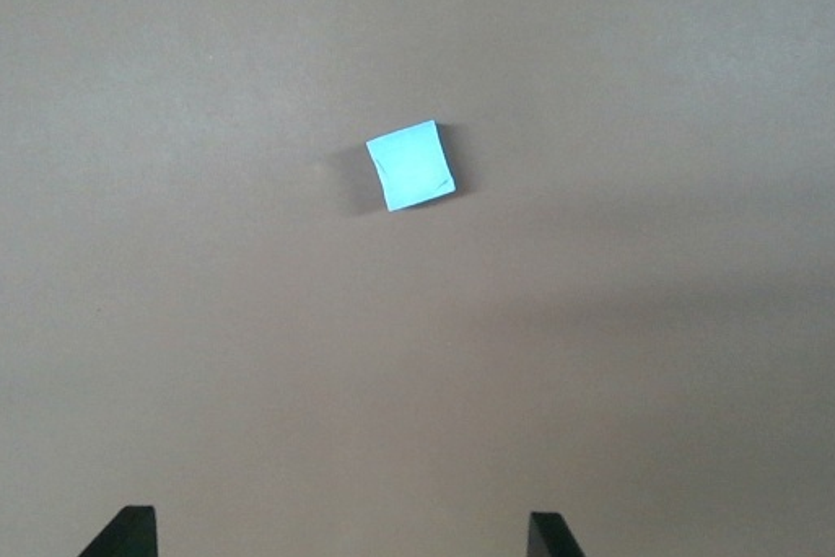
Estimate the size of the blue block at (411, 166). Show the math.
True size ≈ 6.6 cm
Edges: (400, 131), (422, 201)
Apparent size = √((422 − 400)² + (201 − 131)²) = 73 px
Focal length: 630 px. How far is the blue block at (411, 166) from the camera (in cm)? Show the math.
Distance = focal length × true size / apparent size = 630 × 6.6 / 73 = 57.0 cm
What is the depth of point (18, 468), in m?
0.68
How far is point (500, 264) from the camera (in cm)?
60.1
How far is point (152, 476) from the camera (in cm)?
67.0
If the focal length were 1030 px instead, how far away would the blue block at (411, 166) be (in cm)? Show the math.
Distance = focal length × true size / apparent size = 1030 × 6.6 / 73 = 93.1 cm
